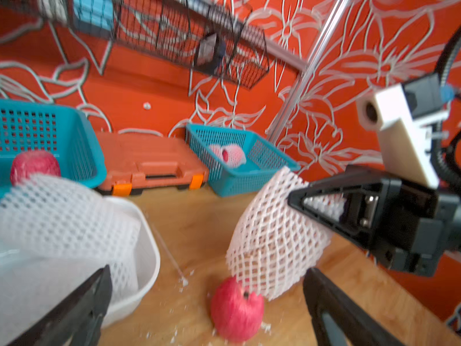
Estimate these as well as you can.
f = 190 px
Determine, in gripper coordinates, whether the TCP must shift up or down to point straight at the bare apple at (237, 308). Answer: down
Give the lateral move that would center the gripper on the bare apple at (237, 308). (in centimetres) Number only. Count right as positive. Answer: +3.7
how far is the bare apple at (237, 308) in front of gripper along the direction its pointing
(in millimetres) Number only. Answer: 88
